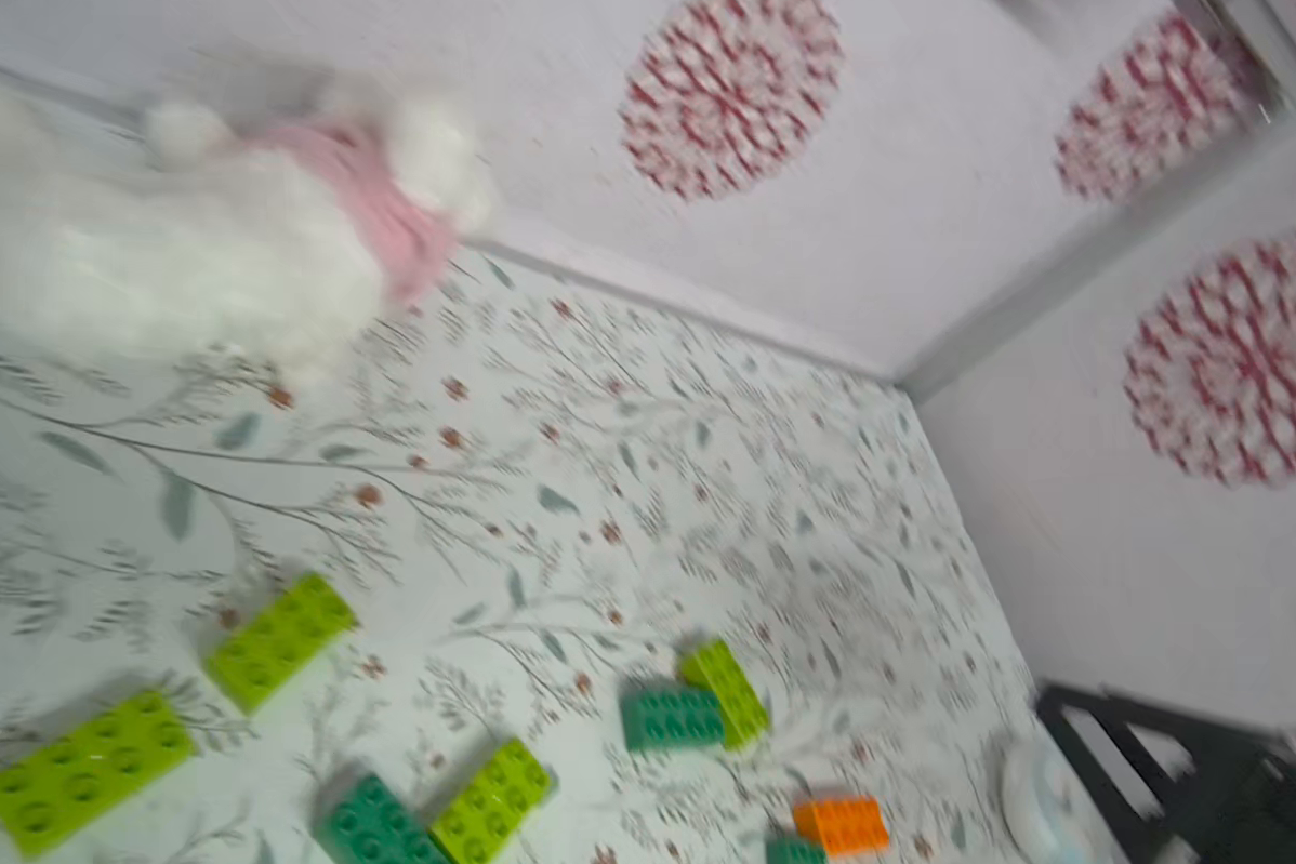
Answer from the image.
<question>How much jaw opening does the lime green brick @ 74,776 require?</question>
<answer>3.1 centimetres.</answer>
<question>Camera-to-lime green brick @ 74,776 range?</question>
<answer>27.9 centimetres.</answer>
